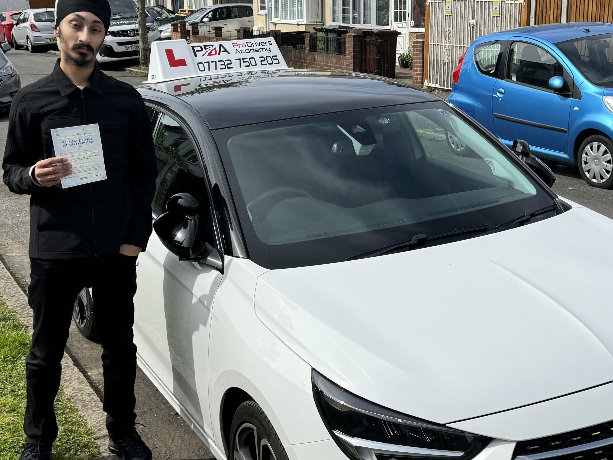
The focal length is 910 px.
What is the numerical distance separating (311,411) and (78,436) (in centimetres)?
199

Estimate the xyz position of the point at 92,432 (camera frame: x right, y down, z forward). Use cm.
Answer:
(-105, 99, 451)

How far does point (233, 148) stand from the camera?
159 inches

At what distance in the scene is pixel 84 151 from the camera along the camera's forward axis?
3.74 meters

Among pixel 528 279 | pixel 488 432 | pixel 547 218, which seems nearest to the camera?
pixel 488 432

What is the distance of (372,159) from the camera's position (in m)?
4.14

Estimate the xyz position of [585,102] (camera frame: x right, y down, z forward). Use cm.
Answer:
(313, -143, 1011)

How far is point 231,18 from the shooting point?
118 ft

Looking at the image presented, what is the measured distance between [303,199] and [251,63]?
3.56 metres

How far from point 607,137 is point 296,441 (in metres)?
7.96

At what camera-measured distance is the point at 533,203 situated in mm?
4120

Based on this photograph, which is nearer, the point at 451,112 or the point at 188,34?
the point at 451,112

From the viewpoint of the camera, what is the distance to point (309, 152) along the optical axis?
13.4 feet

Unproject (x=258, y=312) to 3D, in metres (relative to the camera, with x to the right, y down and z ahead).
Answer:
(-0.17, 0.30, 3.28)

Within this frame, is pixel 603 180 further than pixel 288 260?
Yes

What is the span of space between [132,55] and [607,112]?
2062 cm

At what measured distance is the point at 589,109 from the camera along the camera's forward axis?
1006 centimetres

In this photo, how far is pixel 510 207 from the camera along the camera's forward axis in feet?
13.2

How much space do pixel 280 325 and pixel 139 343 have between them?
1816mm

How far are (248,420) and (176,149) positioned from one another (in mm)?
1615

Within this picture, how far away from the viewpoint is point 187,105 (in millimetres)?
4405

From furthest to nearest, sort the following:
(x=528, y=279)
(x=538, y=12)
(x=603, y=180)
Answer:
1. (x=538, y=12)
2. (x=603, y=180)
3. (x=528, y=279)

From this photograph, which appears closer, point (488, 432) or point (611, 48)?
point (488, 432)
